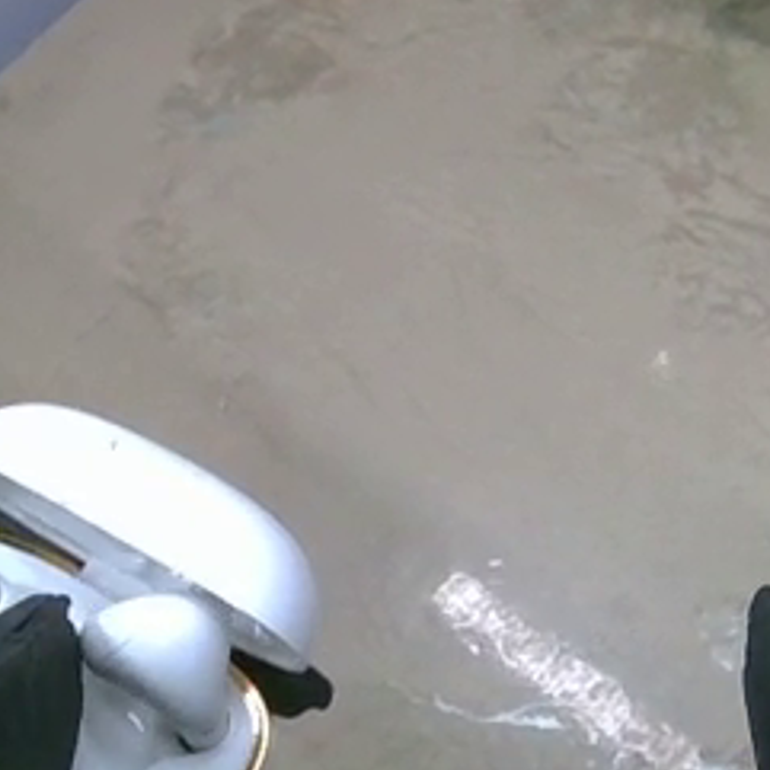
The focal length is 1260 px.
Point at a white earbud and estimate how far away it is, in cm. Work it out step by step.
Position in the image: (161, 643)
Edges: (110, 607), (227, 700)
Size in the image = √((227 - 110)² + (700 - 607)²) = 149 px
Real size ≈ 1.8 cm
Distance from the camera = focal length × real size / size in the image = 1260 × 1.8 / 149 = 15.2 cm
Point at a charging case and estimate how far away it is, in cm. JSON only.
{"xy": [138, 522], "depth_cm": 14.8}
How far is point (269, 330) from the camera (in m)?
0.547
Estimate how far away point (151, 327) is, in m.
0.568
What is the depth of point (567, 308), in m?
0.508
